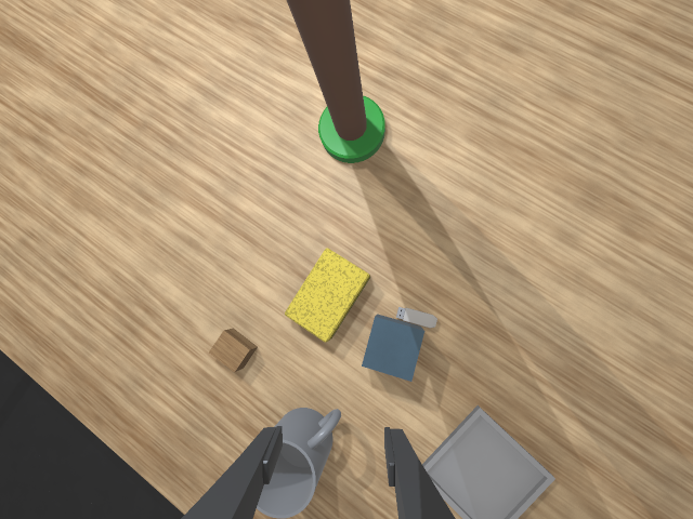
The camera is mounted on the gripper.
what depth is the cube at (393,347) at 40.2 centimetres
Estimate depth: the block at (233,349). 45.6 centimetres
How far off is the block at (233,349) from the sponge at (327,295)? 14.1 centimetres
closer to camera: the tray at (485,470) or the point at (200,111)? the tray at (485,470)
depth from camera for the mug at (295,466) 45.4 centimetres
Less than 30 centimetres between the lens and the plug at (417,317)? no
